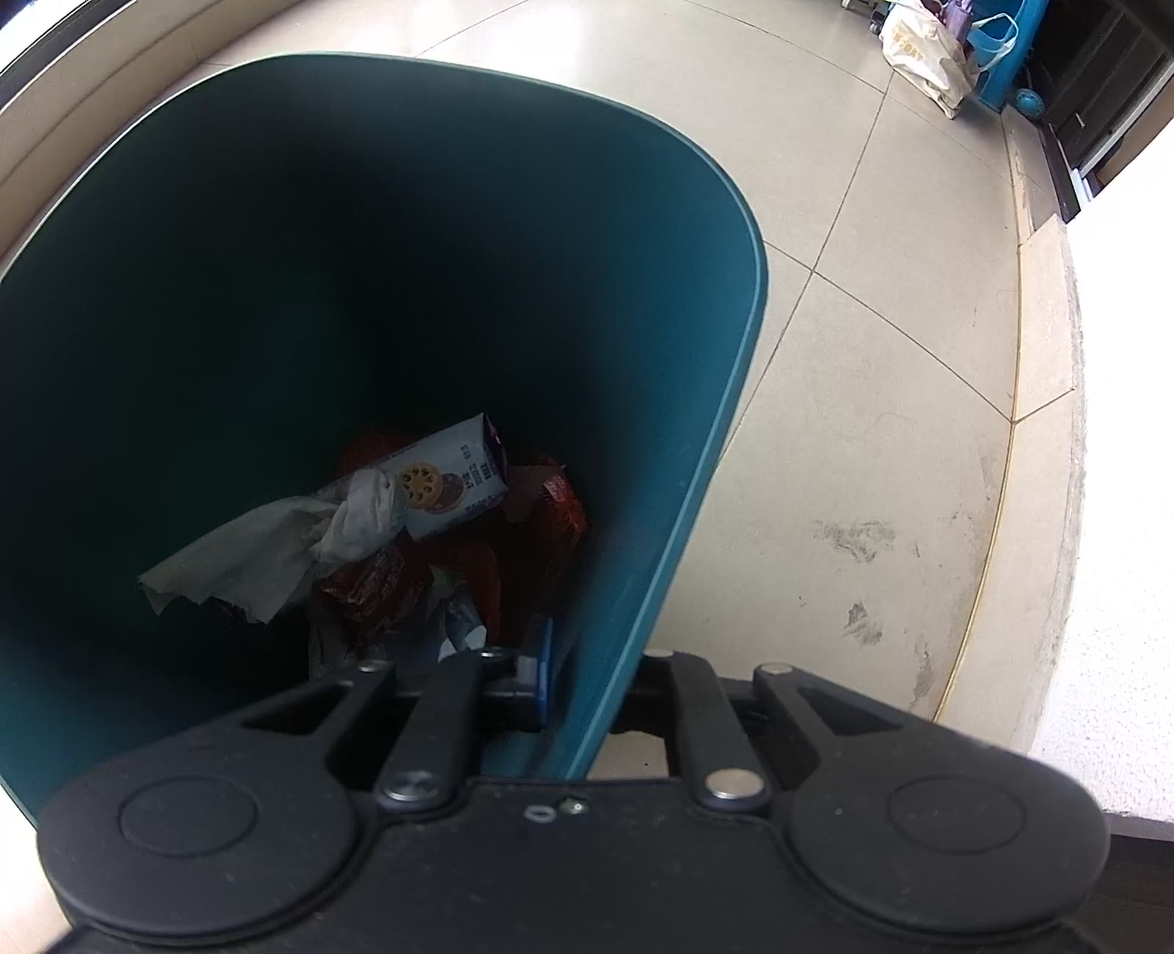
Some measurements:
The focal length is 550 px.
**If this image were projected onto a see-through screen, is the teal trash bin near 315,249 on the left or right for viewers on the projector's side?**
left

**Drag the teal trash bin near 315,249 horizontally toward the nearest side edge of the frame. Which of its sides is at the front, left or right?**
left

